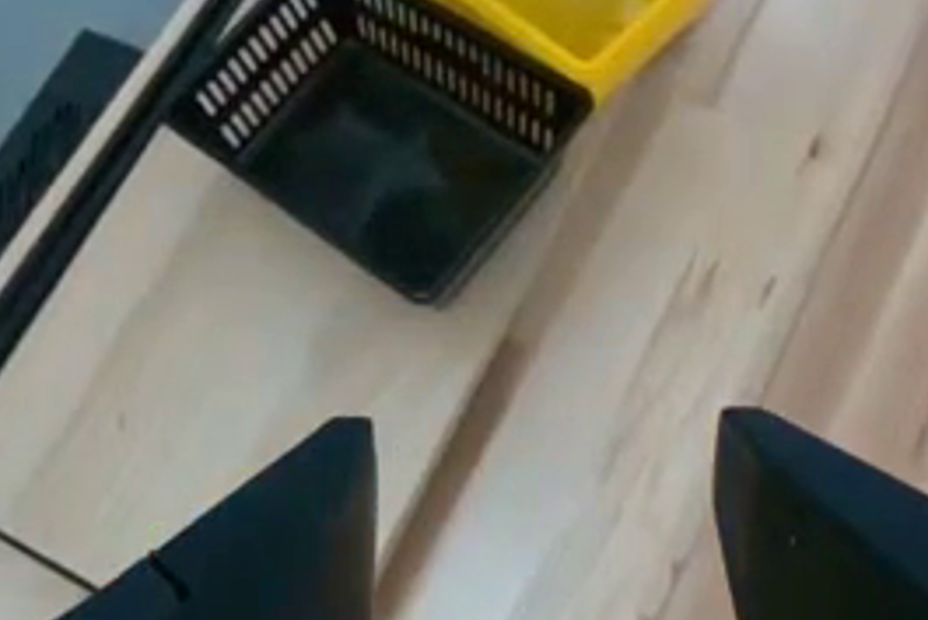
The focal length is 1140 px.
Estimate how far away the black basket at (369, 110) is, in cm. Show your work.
Real size ≈ 11.5 cm
Opposite edges: (305, 221), (452, 16)
Size in the image = √((452 − 305)² + (221 − 16)²) = 252 px
Depth = focal length × real size ÷ size in the image = 1140 × 11.5 ÷ 252 = 52.0 cm
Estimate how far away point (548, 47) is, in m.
0.469
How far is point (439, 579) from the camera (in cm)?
48.9
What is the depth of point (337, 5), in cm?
53.6
